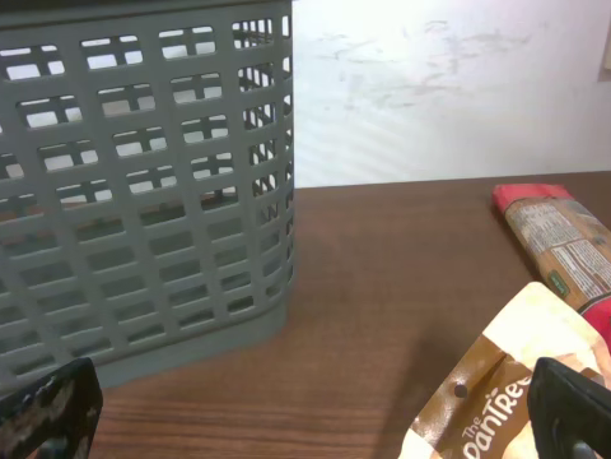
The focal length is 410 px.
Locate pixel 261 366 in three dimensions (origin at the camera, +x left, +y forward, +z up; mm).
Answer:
(34, 328, -108)

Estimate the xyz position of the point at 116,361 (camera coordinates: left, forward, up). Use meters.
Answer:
(0.138, 0.306, -0.097)

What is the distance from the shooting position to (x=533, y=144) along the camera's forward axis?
571 millimetres

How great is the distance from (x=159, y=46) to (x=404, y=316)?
0.28 m

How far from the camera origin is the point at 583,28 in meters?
0.49

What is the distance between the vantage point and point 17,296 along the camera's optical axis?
25.0 centimetres

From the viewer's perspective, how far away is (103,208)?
23.8 centimetres

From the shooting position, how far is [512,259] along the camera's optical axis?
16.34 inches

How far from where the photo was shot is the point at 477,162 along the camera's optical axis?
0.59 m

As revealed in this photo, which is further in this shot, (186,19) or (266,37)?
(266,37)

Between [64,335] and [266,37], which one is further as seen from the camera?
[64,335]

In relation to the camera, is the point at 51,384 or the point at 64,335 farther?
the point at 64,335

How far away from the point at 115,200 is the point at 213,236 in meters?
0.07

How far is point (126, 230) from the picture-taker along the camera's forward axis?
249mm

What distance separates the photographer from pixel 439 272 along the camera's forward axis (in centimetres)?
41.1

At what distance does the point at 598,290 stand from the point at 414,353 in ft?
0.50

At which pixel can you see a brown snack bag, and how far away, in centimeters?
(507, 384), 21.5 centimeters

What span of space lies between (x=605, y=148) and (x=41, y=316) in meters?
0.68

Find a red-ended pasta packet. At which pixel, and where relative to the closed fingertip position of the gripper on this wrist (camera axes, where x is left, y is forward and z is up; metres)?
(596, 269), offset (-0.239, 0.238, 0.001)
